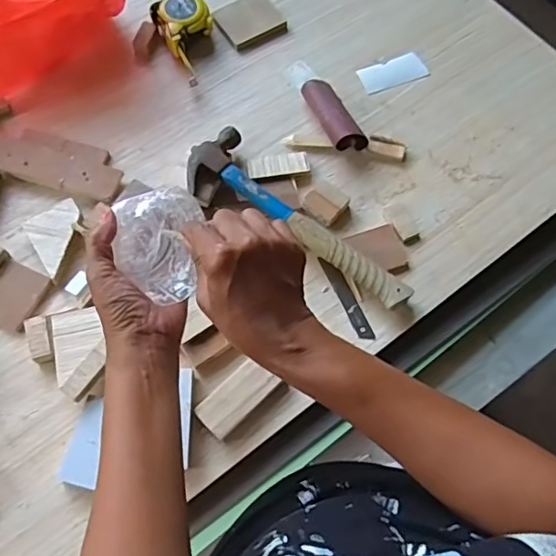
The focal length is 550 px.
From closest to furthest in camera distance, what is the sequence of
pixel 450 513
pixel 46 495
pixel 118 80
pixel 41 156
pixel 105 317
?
pixel 450 513, pixel 105 317, pixel 46 495, pixel 41 156, pixel 118 80

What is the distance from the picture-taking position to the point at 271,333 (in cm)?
36.0

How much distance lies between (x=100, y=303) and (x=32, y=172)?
0.306 m

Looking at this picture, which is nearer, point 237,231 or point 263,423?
point 237,231

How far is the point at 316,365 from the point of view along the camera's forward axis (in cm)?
35.9

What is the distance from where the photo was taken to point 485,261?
62.4 centimetres

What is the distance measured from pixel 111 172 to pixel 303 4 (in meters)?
0.360

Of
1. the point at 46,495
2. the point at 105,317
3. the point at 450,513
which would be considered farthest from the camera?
the point at 46,495

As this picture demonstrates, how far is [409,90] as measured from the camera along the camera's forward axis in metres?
0.696

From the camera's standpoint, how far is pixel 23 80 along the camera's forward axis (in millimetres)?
662

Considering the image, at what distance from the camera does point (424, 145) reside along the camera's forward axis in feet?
2.198

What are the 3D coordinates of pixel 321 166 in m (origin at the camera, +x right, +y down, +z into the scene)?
(0.052, -0.134, 0.655)

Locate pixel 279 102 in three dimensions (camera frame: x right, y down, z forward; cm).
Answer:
(0.2, -22.2, 68.8)

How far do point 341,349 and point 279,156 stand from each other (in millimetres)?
330

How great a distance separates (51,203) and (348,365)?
0.425 meters

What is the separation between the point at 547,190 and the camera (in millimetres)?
652

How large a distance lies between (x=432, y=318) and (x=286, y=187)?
0.716 ft

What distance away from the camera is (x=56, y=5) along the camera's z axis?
0.605 m

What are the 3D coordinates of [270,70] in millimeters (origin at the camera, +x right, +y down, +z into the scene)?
(-10, -270, 706)

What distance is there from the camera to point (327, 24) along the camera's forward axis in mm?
731

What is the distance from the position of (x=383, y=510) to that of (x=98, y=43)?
639 mm

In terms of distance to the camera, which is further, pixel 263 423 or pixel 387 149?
pixel 387 149

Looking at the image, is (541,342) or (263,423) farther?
(541,342)
